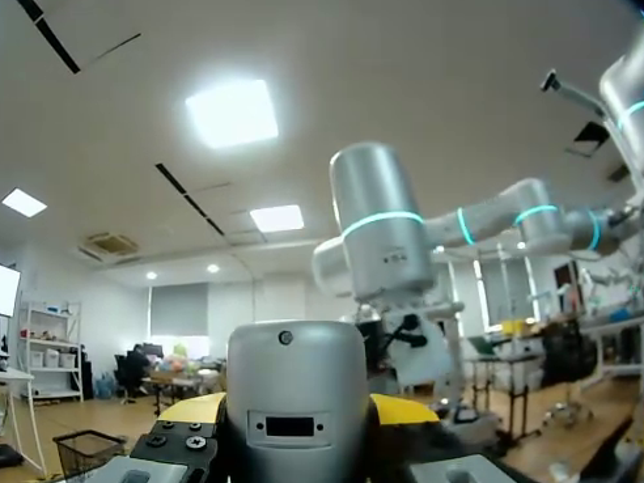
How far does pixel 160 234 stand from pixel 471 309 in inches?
227.23

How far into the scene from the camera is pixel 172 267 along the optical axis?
14.505 ft

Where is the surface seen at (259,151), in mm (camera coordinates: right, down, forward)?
(-545, -828, 2376)

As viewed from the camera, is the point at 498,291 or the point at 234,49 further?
the point at 498,291

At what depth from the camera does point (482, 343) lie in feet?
6.912

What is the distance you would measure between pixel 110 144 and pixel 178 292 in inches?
153.61

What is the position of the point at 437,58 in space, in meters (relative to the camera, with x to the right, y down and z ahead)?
(0.827, -1.323, 1.526)

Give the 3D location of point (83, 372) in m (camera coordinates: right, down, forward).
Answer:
(-4.077, 2.083, 3.003)

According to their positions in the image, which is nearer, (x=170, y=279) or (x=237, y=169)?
(x=237, y=169)

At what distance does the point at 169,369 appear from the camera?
1.858 metres

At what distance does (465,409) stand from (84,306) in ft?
19.046

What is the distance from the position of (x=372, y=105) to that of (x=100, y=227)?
365.4cm

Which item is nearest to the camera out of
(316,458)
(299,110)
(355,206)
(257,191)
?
(316,458)

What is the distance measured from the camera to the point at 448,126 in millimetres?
2178

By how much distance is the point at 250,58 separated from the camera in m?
1.493

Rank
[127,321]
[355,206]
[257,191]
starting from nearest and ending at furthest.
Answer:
[355,206] < [257,191] < [127,321]

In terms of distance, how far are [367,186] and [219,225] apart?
11.700 feet

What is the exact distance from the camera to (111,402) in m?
3.040

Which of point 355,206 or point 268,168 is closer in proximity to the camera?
point 355,206

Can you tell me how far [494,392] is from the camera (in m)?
2.752

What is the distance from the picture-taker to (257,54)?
1471 mm

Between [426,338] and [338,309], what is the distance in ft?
16.169

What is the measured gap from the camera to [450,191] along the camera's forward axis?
3.212 meters
